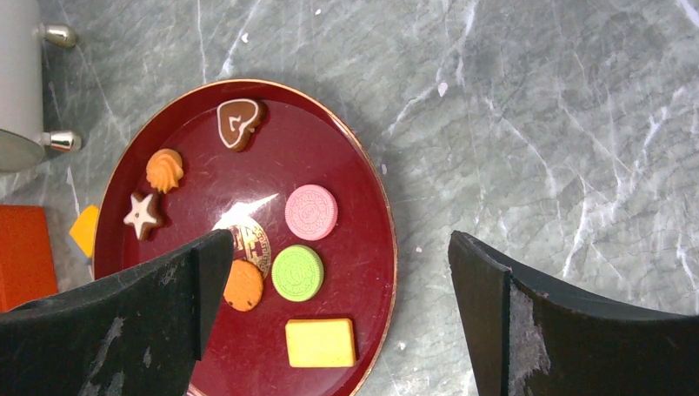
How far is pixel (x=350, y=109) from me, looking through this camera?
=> 31.1 cm
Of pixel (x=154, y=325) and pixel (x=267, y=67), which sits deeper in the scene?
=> pixel (x=267, y=67)
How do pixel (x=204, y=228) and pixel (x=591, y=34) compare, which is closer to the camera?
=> pixel (x=591, y=34)
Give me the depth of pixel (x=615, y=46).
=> 24.6 cm
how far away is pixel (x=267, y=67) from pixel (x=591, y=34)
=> 25.7 cm
